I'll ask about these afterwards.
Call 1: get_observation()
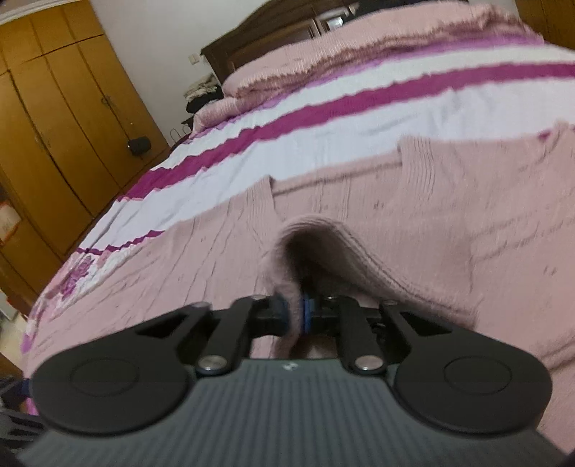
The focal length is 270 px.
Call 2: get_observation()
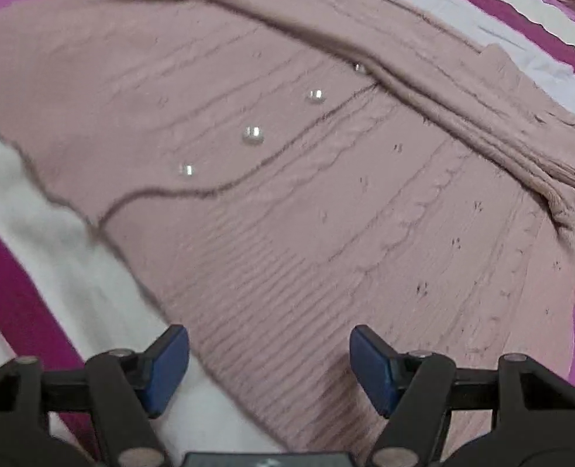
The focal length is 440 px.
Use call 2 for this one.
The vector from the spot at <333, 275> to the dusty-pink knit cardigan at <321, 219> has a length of 38 millimetres.
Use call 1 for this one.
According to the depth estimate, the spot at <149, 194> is 603 millimetres from the camera.
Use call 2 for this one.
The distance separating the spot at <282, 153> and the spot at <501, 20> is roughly 537 millimetres.
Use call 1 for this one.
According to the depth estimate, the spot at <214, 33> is 1725 millimetres from the camera.
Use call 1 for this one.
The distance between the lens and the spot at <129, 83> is 2077 millimetres.
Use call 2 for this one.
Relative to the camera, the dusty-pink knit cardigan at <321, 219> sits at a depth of 232 millimetres.
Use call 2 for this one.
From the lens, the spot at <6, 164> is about 204 millimetres away.
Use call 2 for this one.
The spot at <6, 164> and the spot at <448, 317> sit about 248 millimetres from each other.
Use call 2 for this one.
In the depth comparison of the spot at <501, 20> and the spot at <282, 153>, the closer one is the spot at <282, 153>.
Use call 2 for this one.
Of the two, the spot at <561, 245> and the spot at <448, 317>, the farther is the spot at <561, 245>.
